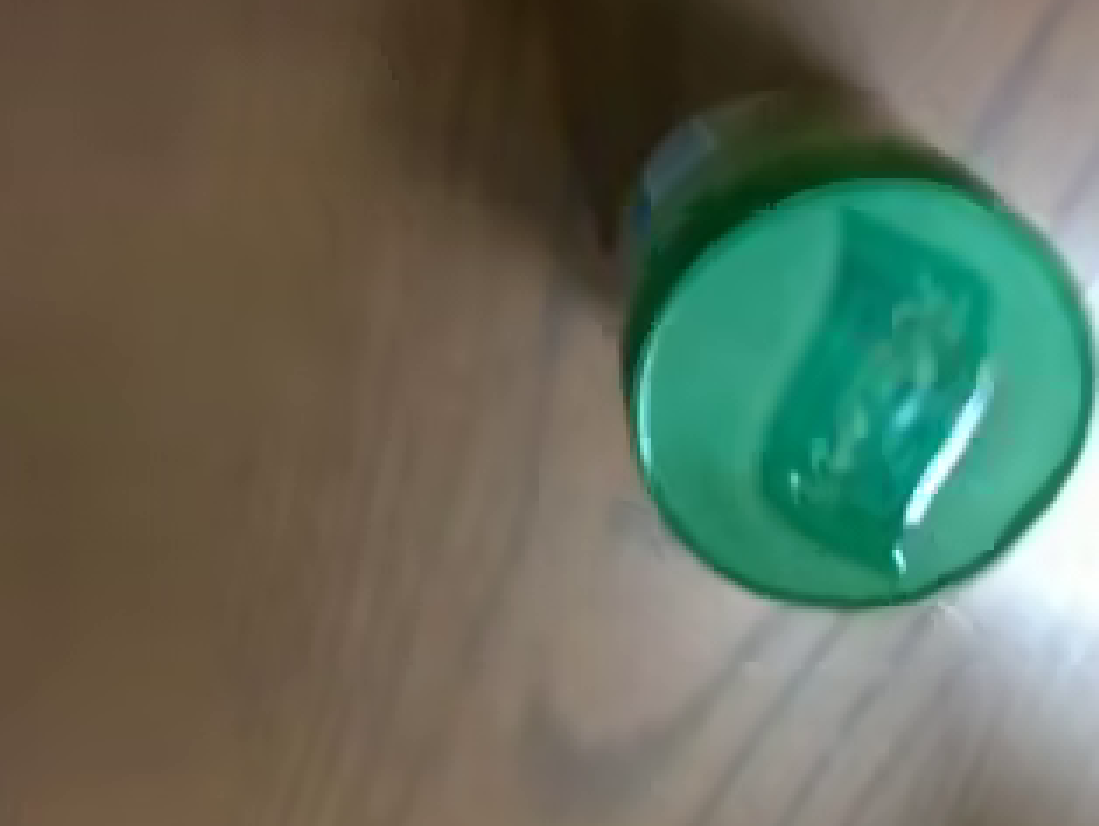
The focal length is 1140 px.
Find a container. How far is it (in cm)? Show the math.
Position in the image: (855, 348)
Edge pixels: (624, 351), (1093, 351)
Apparent size = 1093 - 624 = 469 px
Physical size ≈ 6.3 cm
Depth = focal length * physical size / apparent size = 1140 * 6.3 / 469 = 15.3 cm
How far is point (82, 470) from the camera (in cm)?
24.6
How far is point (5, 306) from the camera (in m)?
0.231
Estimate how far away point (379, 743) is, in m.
0.276
